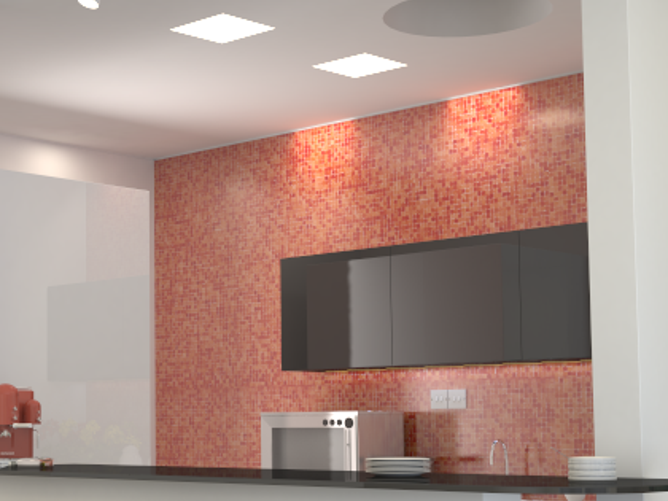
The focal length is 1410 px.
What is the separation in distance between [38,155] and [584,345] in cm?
374

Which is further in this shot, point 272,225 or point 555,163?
point 272,225

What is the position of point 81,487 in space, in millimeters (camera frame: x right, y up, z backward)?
(-925, -872, -5090)

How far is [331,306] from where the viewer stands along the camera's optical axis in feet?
26.3

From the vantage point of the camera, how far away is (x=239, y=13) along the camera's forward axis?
6.28 metres

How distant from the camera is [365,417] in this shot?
7.73 m

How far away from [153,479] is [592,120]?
72.6 inches

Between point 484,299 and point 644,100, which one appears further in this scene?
point 484,299

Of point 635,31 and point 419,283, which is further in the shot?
point 419,283

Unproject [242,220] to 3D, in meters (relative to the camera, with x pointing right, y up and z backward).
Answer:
(-0.59, 0.19, -9.00)

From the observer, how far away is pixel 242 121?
27.9 ft

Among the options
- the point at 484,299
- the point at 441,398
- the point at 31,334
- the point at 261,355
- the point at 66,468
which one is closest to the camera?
the point at 66,468

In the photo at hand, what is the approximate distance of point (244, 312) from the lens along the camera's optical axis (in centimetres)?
893

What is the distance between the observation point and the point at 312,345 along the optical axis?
8.07 m

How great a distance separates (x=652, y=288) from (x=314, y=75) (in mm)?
3286

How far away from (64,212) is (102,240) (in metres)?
0.26

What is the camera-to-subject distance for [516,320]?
7.22 meters

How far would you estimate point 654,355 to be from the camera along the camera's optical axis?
14.7 ft

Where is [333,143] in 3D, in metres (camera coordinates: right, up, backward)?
(-0.01, 0.64, -8.57)

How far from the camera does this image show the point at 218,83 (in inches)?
297

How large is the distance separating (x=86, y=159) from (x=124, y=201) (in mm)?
2532

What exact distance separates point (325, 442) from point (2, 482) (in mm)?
2712

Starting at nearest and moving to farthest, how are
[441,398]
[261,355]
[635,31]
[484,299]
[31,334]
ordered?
[635,31]
[31,334]
[484,299]
[441,398]
[261,355]
